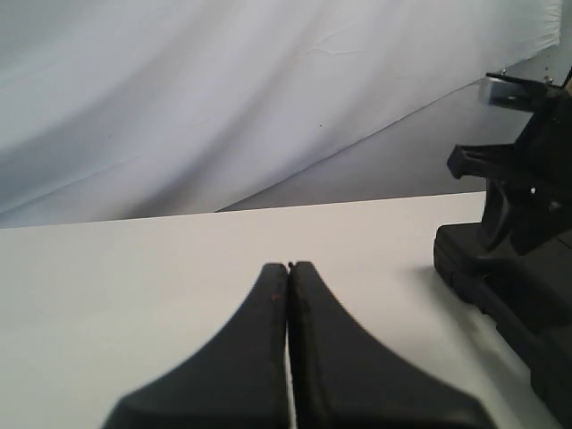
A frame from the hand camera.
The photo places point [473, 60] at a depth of ninety-two centimetres.
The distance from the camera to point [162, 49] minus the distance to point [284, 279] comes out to seventy-one centimetres.
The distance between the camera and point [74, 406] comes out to thirty-seven centimetres.
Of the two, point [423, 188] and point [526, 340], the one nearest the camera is point [526, 340].
